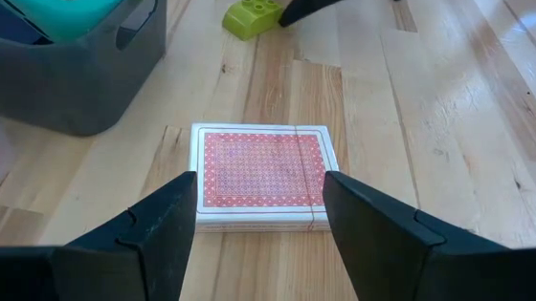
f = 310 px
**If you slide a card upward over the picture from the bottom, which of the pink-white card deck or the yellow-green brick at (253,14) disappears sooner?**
The pink-white card deck.

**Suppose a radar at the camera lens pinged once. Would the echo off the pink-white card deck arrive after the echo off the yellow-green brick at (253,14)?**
No.

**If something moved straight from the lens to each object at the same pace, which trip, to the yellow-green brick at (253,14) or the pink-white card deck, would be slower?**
The yellow-green brick.

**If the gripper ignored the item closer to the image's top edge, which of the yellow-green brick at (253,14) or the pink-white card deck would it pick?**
The pink-white card deck.

